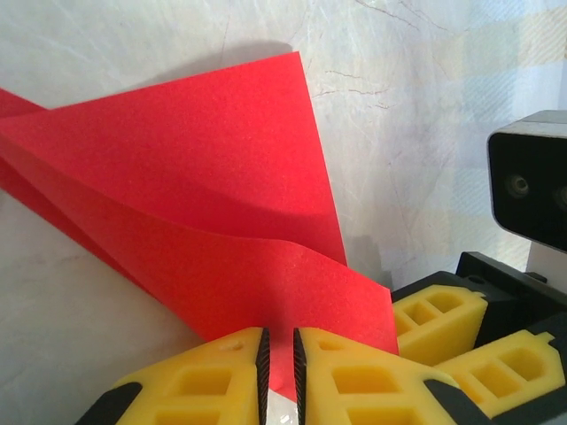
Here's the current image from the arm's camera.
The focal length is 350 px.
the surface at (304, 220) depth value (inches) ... 4.3
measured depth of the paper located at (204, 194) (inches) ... 3.3
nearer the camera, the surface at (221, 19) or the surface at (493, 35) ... surface at (221, 19)
